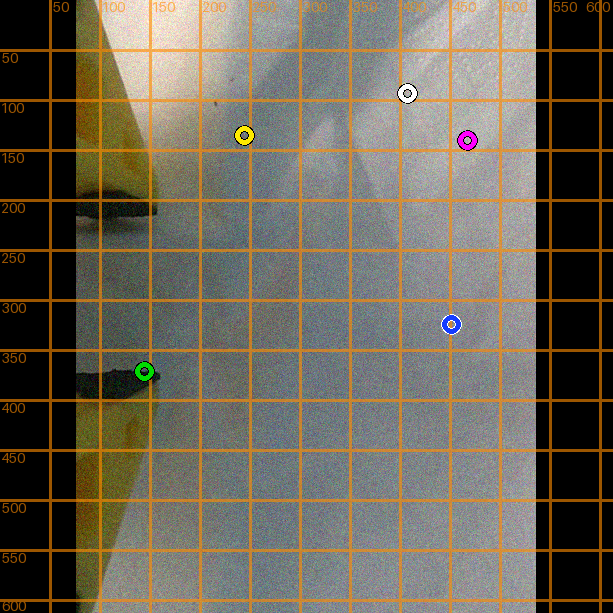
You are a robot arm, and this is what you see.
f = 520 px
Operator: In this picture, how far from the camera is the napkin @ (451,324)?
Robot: 10.7 cm
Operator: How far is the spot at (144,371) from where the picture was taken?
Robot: 9.9 cm
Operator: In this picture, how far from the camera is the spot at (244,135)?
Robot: 9.4 cm
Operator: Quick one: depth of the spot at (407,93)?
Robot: 10.4 cm
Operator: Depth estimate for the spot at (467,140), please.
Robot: 10.8 cm
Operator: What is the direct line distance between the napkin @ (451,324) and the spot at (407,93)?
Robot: 4.8 cm
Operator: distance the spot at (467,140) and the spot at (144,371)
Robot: 8.0 cm
